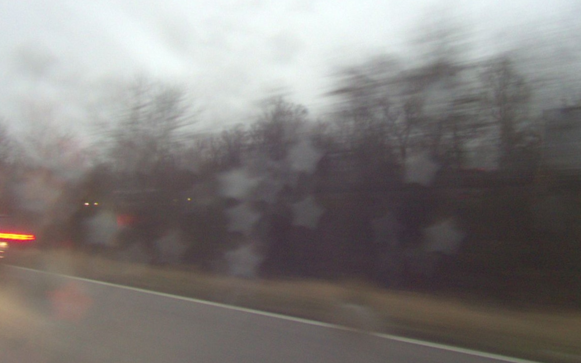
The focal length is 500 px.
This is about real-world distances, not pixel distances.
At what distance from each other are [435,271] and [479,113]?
3239 mm

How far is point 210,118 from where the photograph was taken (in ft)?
46.5

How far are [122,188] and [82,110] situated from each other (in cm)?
805

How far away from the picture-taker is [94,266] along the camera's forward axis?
1171 cm

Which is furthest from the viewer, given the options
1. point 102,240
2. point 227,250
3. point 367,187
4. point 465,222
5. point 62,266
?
point 102,240

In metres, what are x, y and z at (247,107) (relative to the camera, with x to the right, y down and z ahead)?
(-1.19, -1.99, 13.71)

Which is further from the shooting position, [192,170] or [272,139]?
[192,170]

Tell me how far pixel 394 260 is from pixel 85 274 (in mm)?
6546

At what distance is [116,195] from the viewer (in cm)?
1813

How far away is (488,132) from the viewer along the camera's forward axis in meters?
10.0

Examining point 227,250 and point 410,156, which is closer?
point 410,156

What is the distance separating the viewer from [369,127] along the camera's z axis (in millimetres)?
11509

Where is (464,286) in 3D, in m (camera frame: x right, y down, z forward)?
(3.31, 1.95, 9.51)

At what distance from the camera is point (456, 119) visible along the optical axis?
10.6 metres

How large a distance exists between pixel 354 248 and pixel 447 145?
9.39 feet

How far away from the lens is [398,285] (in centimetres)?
1207

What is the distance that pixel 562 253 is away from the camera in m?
8.44

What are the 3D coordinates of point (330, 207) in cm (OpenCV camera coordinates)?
(108, 67, 1333)

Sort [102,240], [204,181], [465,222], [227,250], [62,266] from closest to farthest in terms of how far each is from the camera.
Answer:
[62,266] < [465,222] < [227,250] < [204,181] < [102,240]

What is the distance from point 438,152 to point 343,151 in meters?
2.17

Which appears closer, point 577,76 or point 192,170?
point 577,76

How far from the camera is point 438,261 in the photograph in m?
10.1

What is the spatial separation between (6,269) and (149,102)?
19810 millimetres
